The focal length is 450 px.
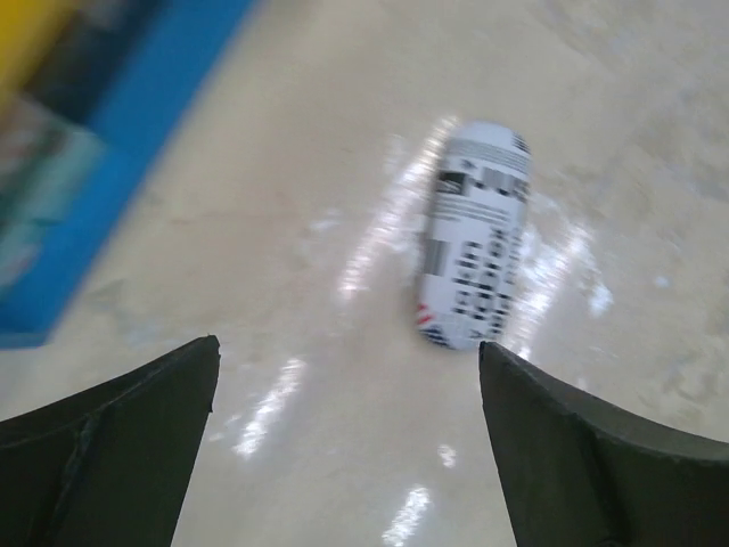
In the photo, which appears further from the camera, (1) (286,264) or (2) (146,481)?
(1) (286,264)

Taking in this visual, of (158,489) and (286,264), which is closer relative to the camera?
(158,489)

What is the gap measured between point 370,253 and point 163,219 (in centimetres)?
16.2

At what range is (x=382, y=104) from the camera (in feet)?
1.13

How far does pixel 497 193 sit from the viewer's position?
29.7 cm

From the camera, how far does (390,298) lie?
0.33 metres

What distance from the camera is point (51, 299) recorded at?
1.063 ft

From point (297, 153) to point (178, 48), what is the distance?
4.89 inches

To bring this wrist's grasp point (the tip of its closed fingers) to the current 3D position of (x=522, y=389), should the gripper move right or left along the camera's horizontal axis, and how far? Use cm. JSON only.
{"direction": "right", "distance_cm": 4.4}

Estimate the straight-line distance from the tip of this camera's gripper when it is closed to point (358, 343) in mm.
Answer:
181

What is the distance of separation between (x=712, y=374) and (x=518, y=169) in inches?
8.10

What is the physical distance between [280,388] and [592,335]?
0.23 meters

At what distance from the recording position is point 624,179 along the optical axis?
334 millimetres

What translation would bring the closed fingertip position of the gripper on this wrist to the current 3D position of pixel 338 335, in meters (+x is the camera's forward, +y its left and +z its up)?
(0.180, 0.016, -0.019)

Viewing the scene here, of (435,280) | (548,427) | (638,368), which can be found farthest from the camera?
(638,368)

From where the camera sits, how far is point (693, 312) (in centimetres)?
32.3

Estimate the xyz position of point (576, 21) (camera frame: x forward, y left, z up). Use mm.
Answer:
(348, -163, 203)

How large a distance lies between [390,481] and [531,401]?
247 millimetres

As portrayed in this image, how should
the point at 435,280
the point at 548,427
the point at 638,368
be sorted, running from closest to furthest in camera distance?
the point at 548,427
the point at 435,280
the point at 638,368

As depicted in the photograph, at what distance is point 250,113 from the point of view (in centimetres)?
34.7

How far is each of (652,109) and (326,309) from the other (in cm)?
29.3

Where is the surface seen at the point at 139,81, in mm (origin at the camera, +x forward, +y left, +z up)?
(339, 179, 151)

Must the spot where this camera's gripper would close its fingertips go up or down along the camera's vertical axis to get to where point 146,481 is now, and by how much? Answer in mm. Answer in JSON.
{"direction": "down", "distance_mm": 22}

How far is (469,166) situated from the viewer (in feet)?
0.98

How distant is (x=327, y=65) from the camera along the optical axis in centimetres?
35.0

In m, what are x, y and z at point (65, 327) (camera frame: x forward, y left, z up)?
(0.333, 0.232, -0.038)
